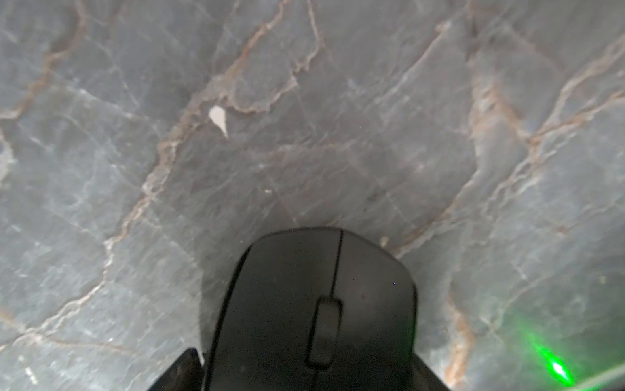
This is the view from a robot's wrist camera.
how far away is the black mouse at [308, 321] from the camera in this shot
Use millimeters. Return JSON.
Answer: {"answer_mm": 72}
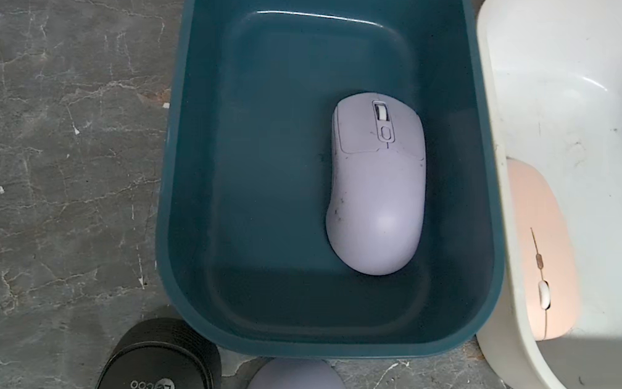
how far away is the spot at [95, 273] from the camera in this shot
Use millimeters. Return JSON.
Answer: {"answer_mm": 236}
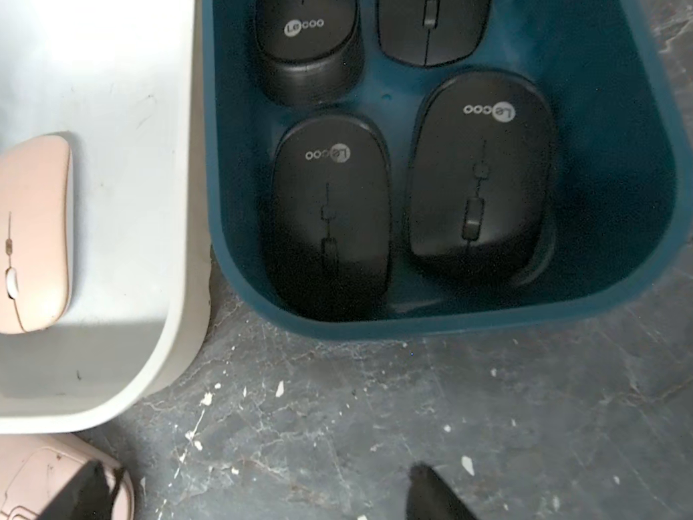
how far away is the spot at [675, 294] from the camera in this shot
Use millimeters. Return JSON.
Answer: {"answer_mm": 222}
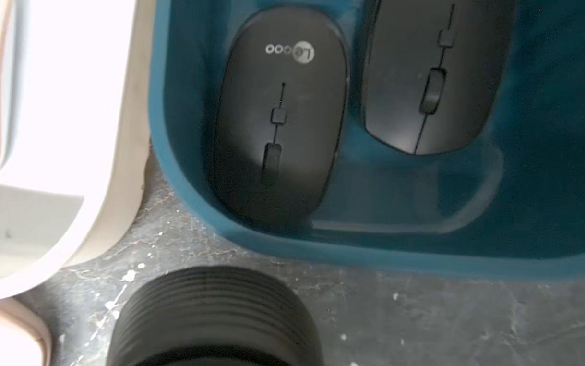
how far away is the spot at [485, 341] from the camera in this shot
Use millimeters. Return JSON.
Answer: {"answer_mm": 167}
